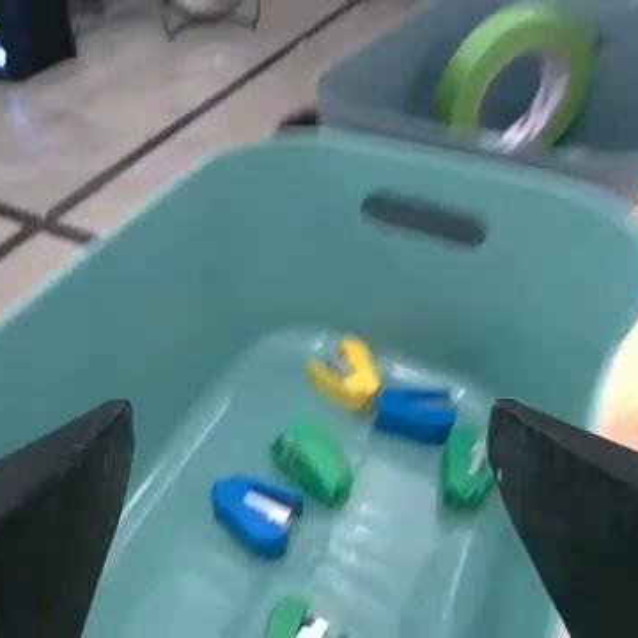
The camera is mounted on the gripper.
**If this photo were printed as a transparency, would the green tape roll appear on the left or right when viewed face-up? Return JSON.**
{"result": "right"}

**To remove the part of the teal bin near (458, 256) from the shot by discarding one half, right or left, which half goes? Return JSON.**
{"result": "right"}

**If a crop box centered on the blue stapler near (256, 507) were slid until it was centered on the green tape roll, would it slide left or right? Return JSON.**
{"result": "right"}

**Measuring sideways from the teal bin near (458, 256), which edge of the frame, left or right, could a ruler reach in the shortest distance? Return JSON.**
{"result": "right"}

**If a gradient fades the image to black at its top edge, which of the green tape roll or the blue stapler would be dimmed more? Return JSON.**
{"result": "the green tape roll"}

